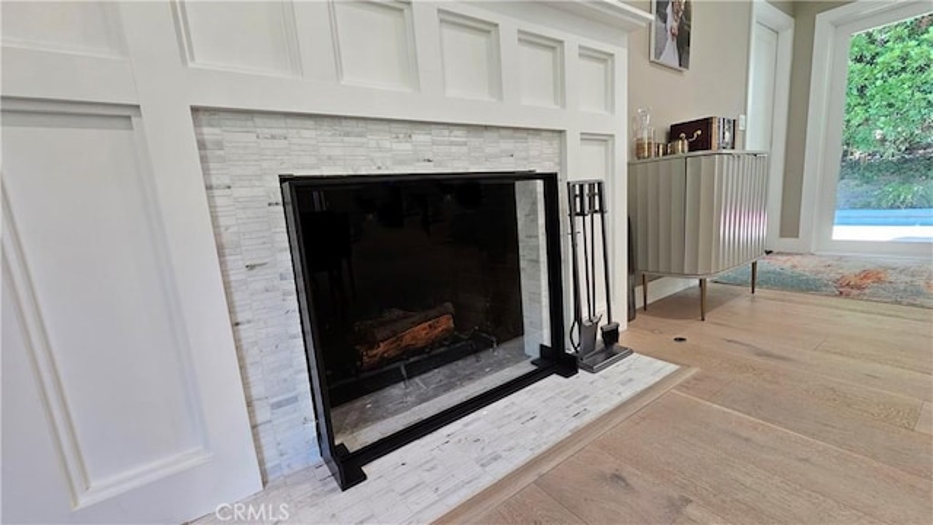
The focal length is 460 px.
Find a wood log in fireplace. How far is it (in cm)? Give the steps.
Position in the image: (401, 334)
Endpoints: (357, 349), (452, 315)
Span in pixels = sqrt((452 - 357)^2 + (349 - 315)^2) = 101 px
Actual span ≈ 35.1 cm
Depth = focal length * actual span / span in pixels = 460 * 35.1 / 101 = 159.9 cm
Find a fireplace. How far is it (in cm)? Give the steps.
Position in the image: (420, 301)
Endpoints: (318, 441), (522, 172)
Span in pixels = sqrt((522 - 318)^2 + (441 - 172)^2) = 338 px
Actual span ≈ 117.0 cm
Depth = focal length * actual span / span in pixels = 460 * 117.0 / 338 = 159.2 cm
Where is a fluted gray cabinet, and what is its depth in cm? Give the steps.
Position in the image: (699, 213)
Endpoints: (634, 239), (767, 184)
Span in pixels = sqrt((767 - 634)^2 + (239 - 184)^2) = 144 px
Actual span ≈ 70.8 cm
Depth = focal length * actual span / span in pixels = 460 * 70.8 / 144 = 226.2 cm
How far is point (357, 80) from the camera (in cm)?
131.1
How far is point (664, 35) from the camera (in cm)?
245.3
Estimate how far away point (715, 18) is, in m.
2.758
